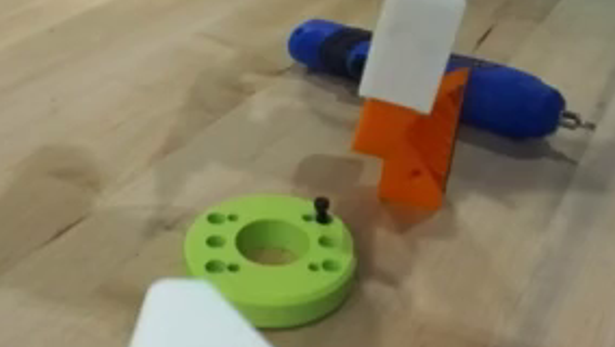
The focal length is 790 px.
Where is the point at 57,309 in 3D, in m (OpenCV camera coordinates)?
(-0.122, 0.066, 0.392)

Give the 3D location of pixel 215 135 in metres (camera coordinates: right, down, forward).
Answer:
(-0.061, -0.025, 0.531)

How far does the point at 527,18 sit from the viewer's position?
0.734m

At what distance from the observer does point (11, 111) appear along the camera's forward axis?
1.771 feet

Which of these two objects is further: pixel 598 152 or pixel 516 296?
pixel 598 152

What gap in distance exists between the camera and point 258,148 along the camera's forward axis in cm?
52.2

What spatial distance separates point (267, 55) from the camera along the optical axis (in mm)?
636

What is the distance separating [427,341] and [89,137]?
0.863ft

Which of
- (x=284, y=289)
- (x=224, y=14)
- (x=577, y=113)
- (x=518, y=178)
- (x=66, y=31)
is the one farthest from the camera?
(x=224, y=14)

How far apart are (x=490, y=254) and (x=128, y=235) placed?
204 millimetres

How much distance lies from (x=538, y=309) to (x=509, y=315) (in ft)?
0.059

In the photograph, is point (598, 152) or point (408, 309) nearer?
point (408, 309)

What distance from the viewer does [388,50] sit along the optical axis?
0.348 meters

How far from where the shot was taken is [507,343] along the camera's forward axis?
0.389 meters

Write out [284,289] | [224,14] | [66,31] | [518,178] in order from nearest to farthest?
[284,289] → [518,178] → [66,31] → [224,14]

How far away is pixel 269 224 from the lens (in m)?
0.427

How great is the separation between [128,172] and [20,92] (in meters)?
0.127

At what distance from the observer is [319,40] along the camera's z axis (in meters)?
0.597

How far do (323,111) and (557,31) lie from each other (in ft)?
0.908

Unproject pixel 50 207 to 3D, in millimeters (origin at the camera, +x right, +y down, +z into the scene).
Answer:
(-146, 19, 458)

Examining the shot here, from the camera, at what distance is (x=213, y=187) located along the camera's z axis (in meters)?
0.484

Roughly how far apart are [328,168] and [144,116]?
0.135 metres

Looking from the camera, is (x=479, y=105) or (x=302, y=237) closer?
(x=302, y=237)
